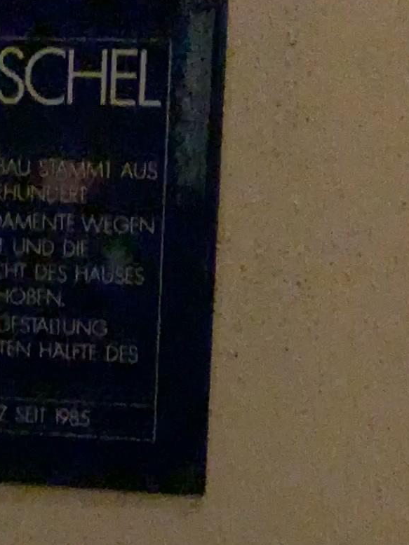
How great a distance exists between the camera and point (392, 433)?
0.61 meters

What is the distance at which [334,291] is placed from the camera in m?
0.61

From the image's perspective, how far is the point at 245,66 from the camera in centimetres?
62

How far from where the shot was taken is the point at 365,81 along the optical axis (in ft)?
2.01

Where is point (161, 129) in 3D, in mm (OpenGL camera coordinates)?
(-24, 78, -623)

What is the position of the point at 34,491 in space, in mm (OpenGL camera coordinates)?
(-97, -125, -633)

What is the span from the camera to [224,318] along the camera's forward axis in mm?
624

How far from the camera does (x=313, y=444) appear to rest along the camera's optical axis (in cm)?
61

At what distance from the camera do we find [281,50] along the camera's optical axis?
620 mm

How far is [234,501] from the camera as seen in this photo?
618 millimetres

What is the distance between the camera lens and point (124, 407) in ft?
2.05
